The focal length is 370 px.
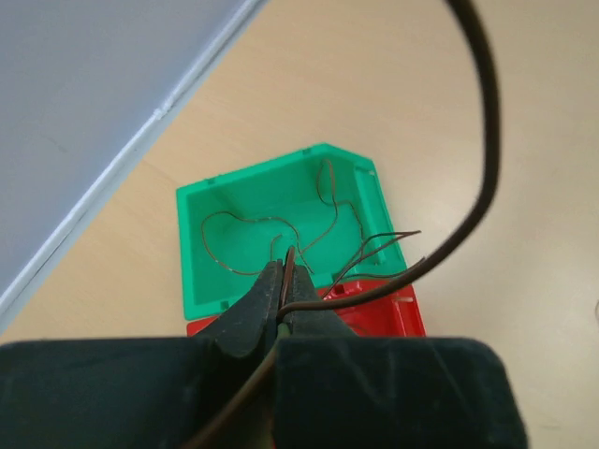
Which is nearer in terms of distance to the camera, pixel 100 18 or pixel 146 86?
pixel 100 18

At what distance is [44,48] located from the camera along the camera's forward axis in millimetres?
345

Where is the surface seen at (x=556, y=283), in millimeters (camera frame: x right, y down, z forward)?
(215, 46, 306)

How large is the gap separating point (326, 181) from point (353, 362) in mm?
316

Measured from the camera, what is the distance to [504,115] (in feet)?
1.199

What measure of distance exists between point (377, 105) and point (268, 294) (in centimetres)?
34.7

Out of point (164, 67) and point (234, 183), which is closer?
point (234, 183)

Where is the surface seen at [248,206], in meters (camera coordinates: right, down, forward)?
(-0.053, -0.023, 0.364)

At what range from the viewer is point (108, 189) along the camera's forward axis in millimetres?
452

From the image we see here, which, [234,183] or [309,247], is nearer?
[234,183]

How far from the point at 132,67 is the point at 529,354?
0.499 metres

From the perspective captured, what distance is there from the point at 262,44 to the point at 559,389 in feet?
1.579

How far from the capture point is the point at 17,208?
0.398 meters

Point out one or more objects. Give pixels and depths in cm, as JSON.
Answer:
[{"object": "green bin", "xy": [191, 271], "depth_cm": 29.7}]

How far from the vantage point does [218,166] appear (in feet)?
1.383

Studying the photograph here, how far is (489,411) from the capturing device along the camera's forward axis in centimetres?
3.0

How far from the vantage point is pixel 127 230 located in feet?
1.383

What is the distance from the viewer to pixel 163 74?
0.463 meters
